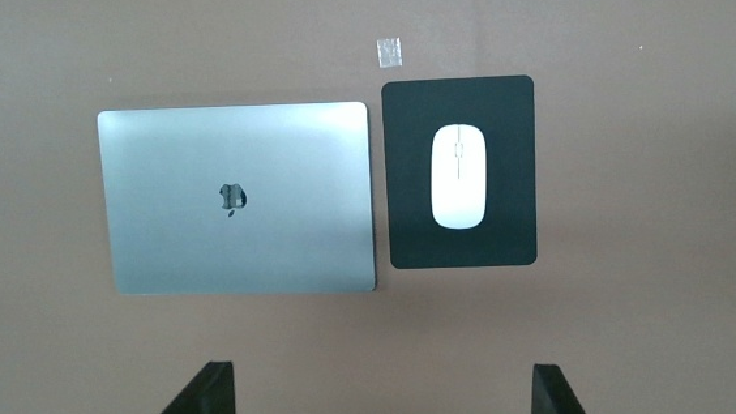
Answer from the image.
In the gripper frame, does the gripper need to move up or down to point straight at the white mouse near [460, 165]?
up
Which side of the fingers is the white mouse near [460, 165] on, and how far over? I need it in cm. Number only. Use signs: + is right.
5.7
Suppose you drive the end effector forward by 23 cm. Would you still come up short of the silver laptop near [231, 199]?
Yes
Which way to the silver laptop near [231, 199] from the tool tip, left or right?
left
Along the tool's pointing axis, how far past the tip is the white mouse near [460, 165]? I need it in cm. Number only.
39.4
